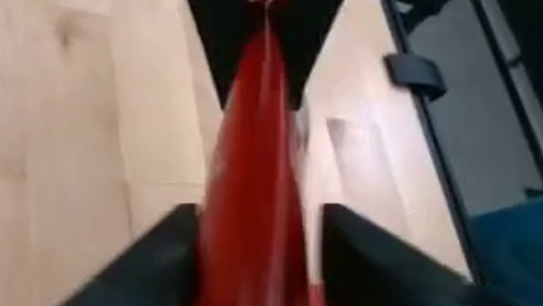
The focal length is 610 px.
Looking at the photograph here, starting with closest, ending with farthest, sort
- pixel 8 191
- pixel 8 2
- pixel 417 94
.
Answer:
pixel 8 191
pixel 8 2
pixel 417 94

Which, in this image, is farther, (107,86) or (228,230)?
(107,86)

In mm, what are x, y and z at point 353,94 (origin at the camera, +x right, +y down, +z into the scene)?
(53, -39, 410)

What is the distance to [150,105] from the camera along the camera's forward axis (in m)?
0.310

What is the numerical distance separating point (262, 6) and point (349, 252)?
0.177ft

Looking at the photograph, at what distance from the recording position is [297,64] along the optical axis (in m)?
0.123

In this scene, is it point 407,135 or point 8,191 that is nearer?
point 8,191

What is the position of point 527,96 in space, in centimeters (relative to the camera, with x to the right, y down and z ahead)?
(91.3, -20.7, 227.2)

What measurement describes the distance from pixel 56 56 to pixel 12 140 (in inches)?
2.11

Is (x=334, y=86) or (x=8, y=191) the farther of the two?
(x=334, y=86)

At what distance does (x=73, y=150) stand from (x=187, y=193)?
0.060m

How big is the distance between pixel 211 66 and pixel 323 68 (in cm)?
28.5

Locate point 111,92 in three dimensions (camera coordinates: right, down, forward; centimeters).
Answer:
(-8.2, -3.1, 29.9)

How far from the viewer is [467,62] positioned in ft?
7.302

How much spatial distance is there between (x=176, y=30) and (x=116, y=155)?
0.094 metres

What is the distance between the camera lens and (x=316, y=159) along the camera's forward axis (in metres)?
0.362

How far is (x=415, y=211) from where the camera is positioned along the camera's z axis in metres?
0.392

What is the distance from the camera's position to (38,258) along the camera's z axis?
0.243 meters

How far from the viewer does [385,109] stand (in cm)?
42.2

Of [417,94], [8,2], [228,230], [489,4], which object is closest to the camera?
[228,230]

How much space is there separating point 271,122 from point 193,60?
0.250m

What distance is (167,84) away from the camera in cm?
32.2

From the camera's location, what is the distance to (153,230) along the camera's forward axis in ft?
0.300
